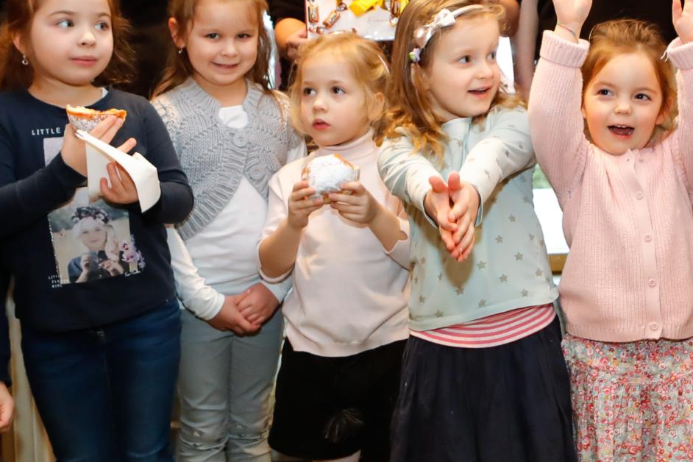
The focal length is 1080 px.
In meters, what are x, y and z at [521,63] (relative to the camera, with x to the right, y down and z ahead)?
(0.46, -0.45, 2.85)

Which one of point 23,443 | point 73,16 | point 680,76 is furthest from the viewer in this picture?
point 23,443

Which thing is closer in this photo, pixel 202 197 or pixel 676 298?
pixel 676 298

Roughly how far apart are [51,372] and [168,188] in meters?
0.43

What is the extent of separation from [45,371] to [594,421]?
3.58 feet

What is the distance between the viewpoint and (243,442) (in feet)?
8.37

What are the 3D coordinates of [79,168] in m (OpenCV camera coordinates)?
(-0.49, -0.12, 2.14)

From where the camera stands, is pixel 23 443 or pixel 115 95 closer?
pixel 115 95

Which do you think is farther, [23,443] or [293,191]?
[23,443]

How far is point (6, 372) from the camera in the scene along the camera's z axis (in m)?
2.27

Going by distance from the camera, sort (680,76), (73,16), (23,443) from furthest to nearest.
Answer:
(23,443) → (73,16) → (680,76)

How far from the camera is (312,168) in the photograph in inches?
82.2

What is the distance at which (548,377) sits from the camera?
200 centimetres

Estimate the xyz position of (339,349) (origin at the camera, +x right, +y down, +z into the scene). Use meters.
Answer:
(-0.01, 0.25, 2.32)

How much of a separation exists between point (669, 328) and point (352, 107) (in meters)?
0.80

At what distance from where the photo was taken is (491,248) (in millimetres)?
2055

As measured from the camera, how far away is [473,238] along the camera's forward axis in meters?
1.89

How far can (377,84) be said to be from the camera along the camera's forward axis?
230 cm

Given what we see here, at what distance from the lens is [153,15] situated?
8.95 feet

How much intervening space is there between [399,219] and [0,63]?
88cm

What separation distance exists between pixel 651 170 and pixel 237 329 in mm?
960

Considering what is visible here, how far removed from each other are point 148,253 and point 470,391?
2.41ft

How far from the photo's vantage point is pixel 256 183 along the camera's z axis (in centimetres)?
244
